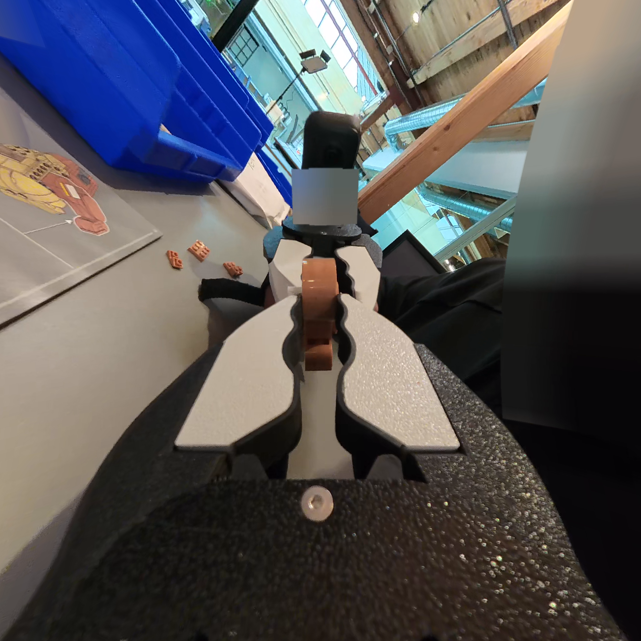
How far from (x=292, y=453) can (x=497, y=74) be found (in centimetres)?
207.9

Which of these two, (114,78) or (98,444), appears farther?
(114,78)

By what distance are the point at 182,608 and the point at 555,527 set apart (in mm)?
64

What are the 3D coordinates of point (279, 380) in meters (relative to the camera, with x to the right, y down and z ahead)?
(-0.012, 0.018, 0.079)

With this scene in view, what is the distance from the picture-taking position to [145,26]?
0.180 metres

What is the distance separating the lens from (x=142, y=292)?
17.6 cm

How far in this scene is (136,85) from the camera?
0.643 feet

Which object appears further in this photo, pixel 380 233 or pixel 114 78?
pixel 380 233

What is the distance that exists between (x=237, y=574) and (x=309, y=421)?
0.669 ft

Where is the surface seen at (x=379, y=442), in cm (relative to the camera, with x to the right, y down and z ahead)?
(1.4, 2.9, 6.5)

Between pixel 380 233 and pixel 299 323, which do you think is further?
pixel 380 233

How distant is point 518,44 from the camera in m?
2.706

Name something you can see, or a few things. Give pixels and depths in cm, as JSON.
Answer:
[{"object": "bench", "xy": [86, 347], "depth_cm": 12.8}, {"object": "small brown brick assembly", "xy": [318, 313], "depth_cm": 13.0}]

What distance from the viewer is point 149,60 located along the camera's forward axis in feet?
0.617

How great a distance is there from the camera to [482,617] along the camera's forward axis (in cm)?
3.8

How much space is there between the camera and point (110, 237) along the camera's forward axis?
17.8cm

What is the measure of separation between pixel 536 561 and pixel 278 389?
0.201 feet

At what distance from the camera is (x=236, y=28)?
1.102 metres
